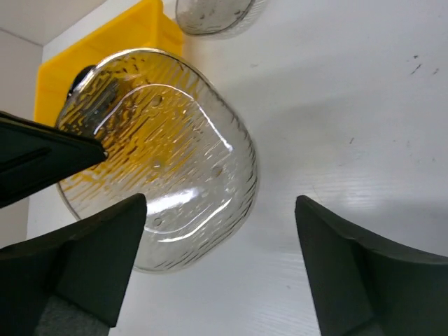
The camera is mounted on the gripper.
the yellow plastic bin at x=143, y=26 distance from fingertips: 37.9 centimetres.
